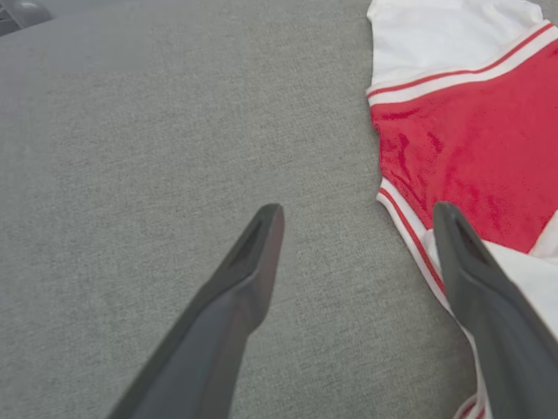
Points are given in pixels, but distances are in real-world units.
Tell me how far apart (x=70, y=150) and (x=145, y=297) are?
0.12 metres

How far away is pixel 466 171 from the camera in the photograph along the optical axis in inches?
8.64

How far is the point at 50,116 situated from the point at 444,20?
0.31 meters

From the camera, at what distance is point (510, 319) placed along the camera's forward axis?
0.07 metres

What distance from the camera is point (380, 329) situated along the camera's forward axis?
0.661 feet

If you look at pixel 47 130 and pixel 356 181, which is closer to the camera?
pixel 356 181

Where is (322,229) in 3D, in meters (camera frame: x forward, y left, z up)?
(0.226, -0.027, -0.011)

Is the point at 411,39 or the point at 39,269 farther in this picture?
the point at 411,39

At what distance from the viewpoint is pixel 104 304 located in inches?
9.08

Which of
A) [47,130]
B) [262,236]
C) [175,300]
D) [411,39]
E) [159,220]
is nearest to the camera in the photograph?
[262,236]

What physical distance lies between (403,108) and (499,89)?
0.07 meters

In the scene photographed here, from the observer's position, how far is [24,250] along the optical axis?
10.00 inches

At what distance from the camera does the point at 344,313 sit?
207 mm

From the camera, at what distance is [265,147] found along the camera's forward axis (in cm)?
25.4

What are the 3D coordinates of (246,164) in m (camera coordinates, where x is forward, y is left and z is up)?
(0.251, 0.020, 0.030)

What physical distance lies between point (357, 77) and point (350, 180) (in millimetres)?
87

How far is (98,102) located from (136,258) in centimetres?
13.1

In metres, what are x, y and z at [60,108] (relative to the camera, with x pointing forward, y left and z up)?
(0.301, 0.160, 0.076)

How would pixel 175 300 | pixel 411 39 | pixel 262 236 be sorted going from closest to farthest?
pixel 262 236 → pixel 175 300 → pixel 411 39

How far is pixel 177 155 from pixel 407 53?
181 mm

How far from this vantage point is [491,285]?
0.07 meters

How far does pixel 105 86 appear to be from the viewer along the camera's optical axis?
30.2 centimetres

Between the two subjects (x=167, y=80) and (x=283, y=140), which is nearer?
(x=283, y=140)
